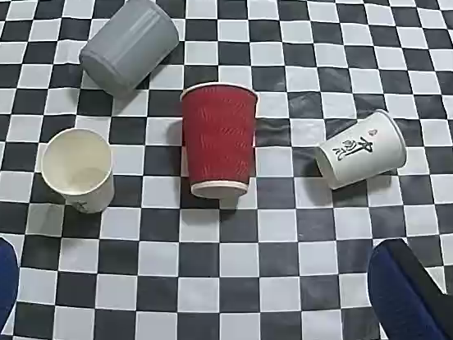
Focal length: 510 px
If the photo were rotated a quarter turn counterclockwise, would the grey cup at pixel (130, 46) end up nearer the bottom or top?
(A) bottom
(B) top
(A)
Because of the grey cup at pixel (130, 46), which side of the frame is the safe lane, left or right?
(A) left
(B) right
(B)
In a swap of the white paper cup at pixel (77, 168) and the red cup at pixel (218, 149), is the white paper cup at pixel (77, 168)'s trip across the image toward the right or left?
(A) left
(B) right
(B)
